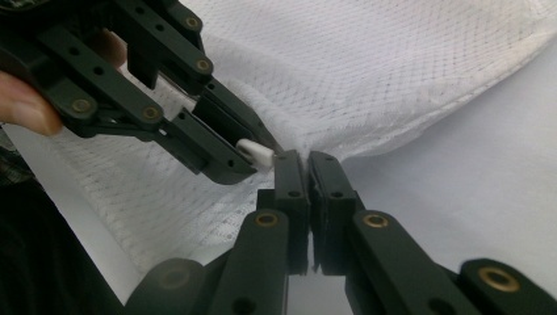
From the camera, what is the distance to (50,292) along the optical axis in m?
0.213

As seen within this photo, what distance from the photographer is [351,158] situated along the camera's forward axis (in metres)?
0.164

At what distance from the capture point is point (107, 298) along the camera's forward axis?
0.705ft

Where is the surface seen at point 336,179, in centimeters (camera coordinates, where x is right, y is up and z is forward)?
(1.7, -0.6, 8.3)

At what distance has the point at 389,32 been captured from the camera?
0.686ft

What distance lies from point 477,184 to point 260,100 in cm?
12.5

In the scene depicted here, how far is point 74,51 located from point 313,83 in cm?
12.8

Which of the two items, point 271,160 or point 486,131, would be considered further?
point 486,131

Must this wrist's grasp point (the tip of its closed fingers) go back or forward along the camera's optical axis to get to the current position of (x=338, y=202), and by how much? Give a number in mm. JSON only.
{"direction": "back", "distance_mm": 39}

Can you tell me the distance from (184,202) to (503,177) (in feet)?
0.555

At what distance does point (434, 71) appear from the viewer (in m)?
0.177

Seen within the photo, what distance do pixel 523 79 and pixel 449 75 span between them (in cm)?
4.9

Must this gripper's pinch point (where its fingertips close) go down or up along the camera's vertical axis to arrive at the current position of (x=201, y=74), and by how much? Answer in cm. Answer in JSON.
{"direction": "up", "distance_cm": 4.3}

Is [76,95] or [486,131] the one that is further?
[486,131]

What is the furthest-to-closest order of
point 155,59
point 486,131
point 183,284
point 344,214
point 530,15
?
point 530,15
point 486,131
point 155,59
point 344,214
point 183,284

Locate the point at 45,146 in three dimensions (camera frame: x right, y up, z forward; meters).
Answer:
(-0.155, 0.007, 0.189)

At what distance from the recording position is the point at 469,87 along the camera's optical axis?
16.5cm

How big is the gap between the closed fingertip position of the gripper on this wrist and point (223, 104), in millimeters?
44

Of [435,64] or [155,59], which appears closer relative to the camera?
[155,59]

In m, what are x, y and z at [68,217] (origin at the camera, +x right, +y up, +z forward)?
(-0.124, -0.036, 0.168)

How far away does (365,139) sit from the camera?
0.456 feet

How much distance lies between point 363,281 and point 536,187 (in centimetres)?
14.0

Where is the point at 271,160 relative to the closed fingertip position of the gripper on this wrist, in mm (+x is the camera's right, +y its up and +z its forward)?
(-12, 5, 6)

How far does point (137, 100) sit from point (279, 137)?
0.197 feet

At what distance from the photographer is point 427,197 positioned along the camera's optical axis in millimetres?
148

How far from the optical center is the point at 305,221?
0.250 feet

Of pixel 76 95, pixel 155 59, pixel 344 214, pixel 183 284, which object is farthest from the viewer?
pixel 155 59
